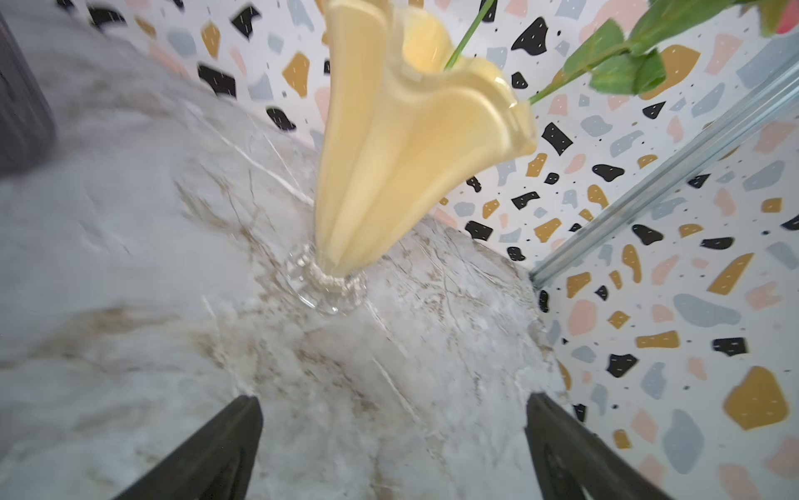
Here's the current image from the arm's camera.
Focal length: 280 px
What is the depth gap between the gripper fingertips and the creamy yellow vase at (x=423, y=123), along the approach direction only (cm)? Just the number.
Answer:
8.4
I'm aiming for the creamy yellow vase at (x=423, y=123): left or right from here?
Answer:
right
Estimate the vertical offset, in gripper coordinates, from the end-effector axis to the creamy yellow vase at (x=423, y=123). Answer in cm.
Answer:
7.7 up
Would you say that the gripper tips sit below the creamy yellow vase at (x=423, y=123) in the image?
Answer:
yes
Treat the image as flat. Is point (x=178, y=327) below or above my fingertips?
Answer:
above
